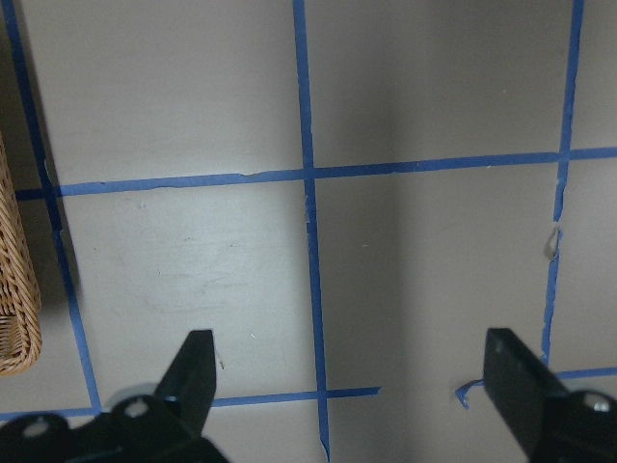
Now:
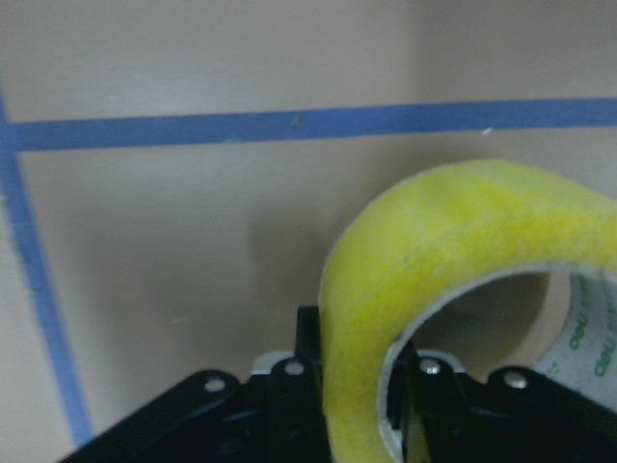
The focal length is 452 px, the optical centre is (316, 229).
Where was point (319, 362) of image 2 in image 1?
on the gripper
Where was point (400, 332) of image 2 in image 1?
moved
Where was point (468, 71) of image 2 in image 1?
[453, 127]
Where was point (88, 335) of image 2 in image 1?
[285, 246]
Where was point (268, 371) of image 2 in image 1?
on the gripper
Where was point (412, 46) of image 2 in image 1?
[430, 118]
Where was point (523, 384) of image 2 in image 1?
on the gripper
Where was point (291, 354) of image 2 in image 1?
on the gripper
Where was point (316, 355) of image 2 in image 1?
on the gripper
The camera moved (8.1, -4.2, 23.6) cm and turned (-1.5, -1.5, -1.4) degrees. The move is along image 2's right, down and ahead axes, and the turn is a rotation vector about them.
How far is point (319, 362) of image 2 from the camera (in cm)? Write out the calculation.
Same point in image 1: it moves with the camera, so can't triangulate
Depth ≈ 12.2 cm
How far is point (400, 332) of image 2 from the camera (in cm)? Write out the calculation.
Same point in image 1: it moved, so can't triangulate
Depth ≈ 11.6 cm
